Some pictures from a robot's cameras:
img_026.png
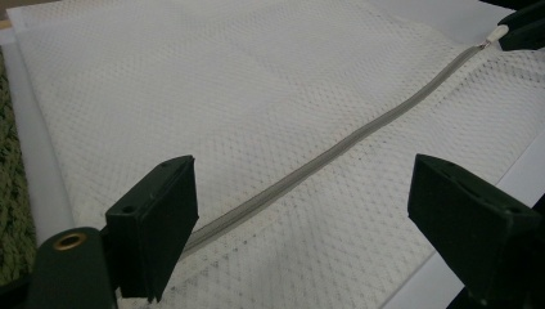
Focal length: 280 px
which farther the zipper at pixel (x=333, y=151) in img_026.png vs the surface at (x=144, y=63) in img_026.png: surface at (x=144, y=63) in img_026.png
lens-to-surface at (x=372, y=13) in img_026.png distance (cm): 35.0
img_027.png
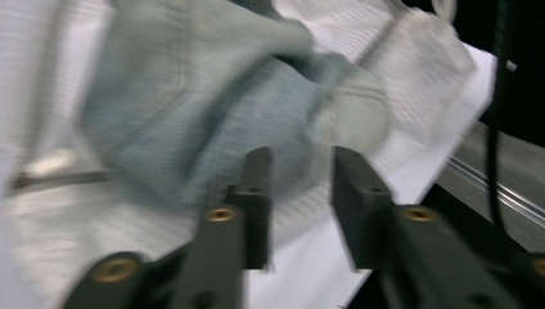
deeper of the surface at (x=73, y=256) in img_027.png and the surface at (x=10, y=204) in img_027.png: surface at (x=10, y=204) in img_027.png
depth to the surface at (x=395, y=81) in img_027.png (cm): 24.6
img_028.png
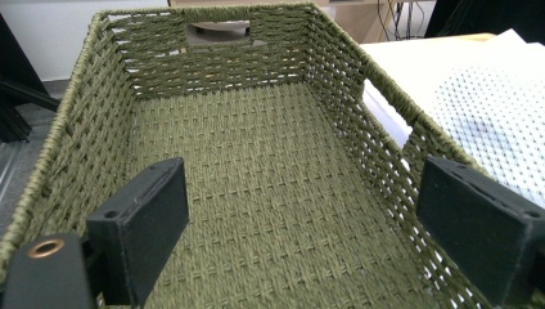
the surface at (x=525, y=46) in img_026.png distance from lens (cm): 27.2
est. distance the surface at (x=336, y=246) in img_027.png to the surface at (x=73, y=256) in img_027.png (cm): 14.7
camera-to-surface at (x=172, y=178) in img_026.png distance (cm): 8.4
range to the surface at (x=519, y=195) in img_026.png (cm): 18.2
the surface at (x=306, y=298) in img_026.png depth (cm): 14.5
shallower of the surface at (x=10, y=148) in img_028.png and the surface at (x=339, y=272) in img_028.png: surface at (x=339, y=272) in img_028.png
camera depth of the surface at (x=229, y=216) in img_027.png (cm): 7.0
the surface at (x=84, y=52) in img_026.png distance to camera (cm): 30.2
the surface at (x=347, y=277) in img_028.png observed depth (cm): 23.0
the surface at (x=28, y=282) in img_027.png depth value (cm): 14.2
